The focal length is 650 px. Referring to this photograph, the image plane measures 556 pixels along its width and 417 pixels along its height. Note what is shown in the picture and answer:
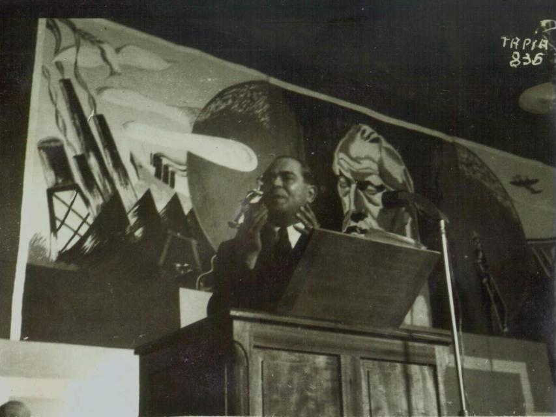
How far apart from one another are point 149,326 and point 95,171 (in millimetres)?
1087

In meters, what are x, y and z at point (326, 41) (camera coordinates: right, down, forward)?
(0.40, -1.40, 5.45)

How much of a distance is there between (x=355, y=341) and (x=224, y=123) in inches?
105

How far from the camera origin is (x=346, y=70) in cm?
577

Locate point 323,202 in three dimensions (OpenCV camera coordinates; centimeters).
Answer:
(37, -5, 530)

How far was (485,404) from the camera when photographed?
5339mm

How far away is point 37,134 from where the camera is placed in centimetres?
420

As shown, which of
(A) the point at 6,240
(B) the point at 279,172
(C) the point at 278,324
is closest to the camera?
(C) the point at 278,324

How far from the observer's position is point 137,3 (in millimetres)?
4688

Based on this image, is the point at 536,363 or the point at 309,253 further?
the point at 536,363

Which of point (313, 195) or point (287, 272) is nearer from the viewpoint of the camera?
point (287, 272)

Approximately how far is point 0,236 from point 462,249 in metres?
3.89

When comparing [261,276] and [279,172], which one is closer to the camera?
[261,276]

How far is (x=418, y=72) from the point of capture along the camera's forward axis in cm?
600

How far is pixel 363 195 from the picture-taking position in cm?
556

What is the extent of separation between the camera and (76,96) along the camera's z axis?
14.5 feet

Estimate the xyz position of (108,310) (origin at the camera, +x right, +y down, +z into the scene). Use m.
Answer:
(-1.06, 0.64, 4.09)

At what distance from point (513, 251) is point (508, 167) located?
2.87 feet

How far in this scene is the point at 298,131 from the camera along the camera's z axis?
545 centimetres

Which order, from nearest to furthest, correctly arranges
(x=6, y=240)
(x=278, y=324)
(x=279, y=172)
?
(x=278, y=324)
(x=6, y=240)
(x=279, y=172)

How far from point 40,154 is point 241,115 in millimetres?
1646

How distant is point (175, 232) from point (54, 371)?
123 centimetres

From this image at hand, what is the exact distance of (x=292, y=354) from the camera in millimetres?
2668
